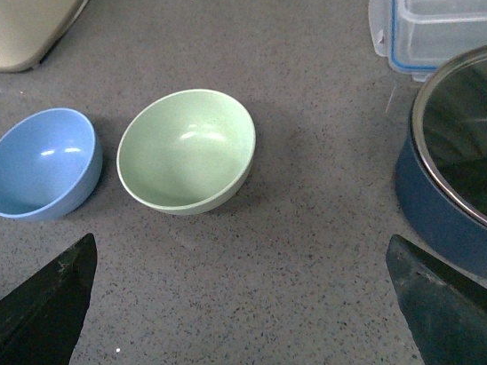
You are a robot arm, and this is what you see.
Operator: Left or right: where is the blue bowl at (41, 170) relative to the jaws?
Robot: left
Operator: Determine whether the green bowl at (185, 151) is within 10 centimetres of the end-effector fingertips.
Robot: no
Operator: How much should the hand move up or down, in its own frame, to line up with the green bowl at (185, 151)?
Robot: 11.3 centimetres down
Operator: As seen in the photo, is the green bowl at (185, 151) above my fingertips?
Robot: yes
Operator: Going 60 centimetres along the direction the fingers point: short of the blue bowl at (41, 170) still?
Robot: no
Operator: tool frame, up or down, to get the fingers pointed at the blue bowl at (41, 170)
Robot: down
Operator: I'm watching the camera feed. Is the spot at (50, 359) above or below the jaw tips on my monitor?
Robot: below
